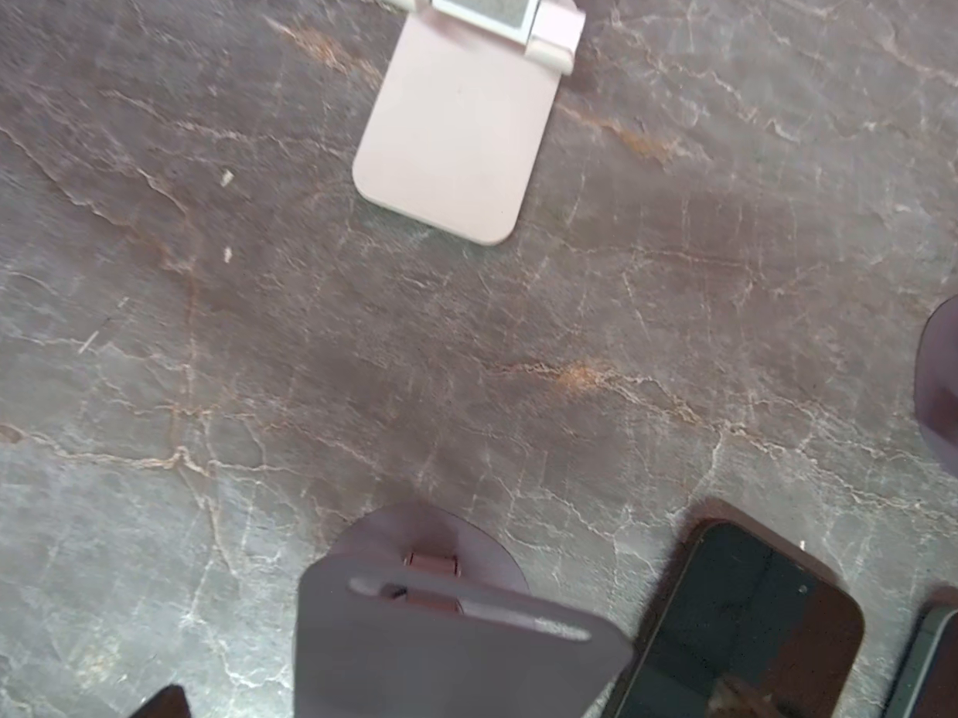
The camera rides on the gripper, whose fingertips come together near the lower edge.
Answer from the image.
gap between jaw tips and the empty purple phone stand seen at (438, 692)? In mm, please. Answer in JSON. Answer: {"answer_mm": 9}
